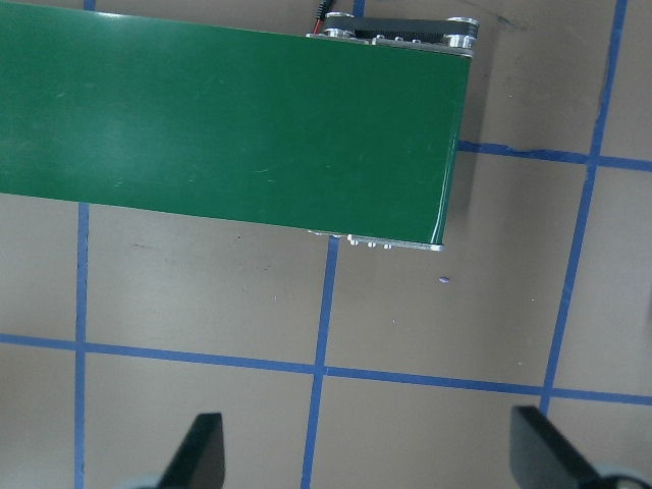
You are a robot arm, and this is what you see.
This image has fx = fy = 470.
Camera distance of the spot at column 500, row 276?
46.8 cm
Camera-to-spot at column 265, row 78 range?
36.7 cm
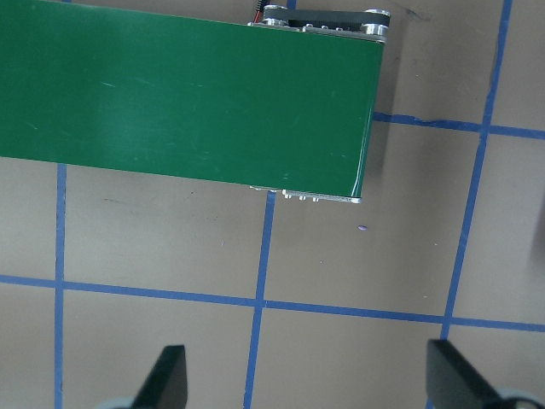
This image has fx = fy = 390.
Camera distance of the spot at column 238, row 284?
48.5 cm
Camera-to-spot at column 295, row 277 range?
48.4 cm
